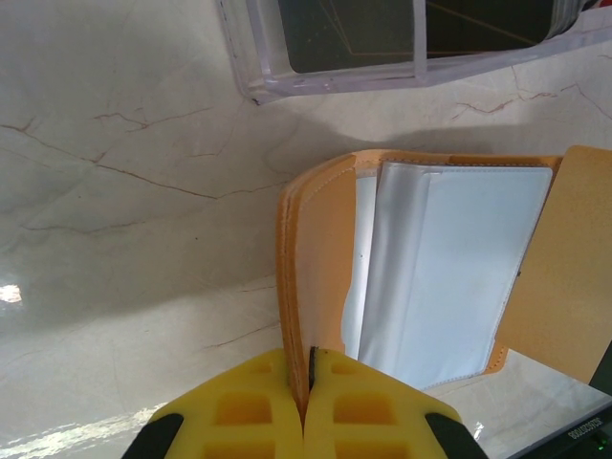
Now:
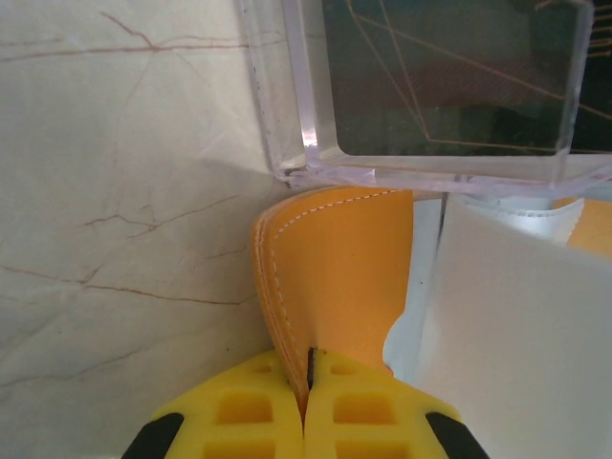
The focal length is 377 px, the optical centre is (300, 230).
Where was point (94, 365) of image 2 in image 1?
[104, 227]
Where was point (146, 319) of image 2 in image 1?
[142, 198]
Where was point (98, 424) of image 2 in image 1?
[109, 274]
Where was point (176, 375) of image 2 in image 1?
[167, 248]
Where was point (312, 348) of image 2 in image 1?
on the gripper
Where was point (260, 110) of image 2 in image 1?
[229, 37]
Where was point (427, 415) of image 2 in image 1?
on the gripper
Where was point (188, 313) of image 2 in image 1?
[175, 199]
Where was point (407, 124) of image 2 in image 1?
[336, 42]
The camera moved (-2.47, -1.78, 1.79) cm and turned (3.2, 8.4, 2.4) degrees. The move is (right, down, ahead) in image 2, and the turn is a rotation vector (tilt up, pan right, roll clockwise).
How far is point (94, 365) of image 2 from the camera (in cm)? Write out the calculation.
Match in image 1: (104, 227)
Lens distortion: small
Without the rotation = (104, 227) rotated by (-3.2, -8.4, -2.4) degrees = (27, 259)
Shift in y = 259 − 365 = -106 px
Pixels from centre = 259 − 230 = 29 px
Depth = (focal length × move down − pixels from centre × move ahead) / shift = (377 × (-1.78) − 29 × 1.79) / (-106) = (-671.06 − 51.91) / (-106) = -722.97 / (-106) = 6.8 cm
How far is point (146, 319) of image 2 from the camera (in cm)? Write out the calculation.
Match in image 1: (142, 198)
Lens distortion: small
Without the rotation = (142, 198) rotated by (-3.2, -8.4, -2.4) degrees = (72, 226)
Shift in y = 226 − 319 = -93 px
Pixels from centre = 226 − 230 = -4 px
Depth = (focal length × move down − pixels from centre × move ahead) / shift = (377 × (-1.78) − (-4) × 1.79) / (-93) = (-671.06 − (-7.16)) / (-93) = -663.9 / (-93) = 7.1 cm
